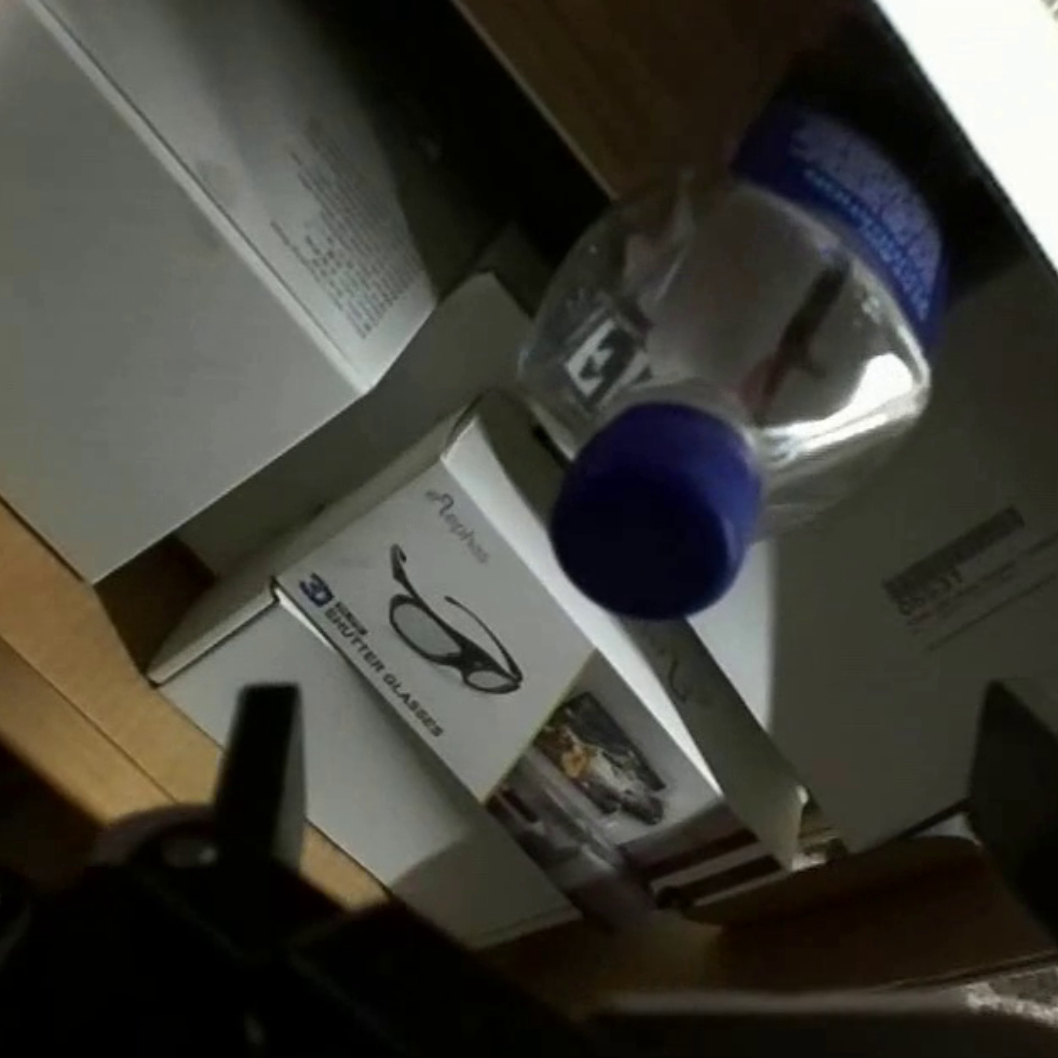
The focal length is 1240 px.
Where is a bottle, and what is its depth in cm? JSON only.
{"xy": [725, 378], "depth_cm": 20.5}
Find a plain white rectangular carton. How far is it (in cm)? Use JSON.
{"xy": [131, 247], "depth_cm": 34.1}
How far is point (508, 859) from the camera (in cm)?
43.7
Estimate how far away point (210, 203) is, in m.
0.326
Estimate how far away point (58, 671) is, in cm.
41.8
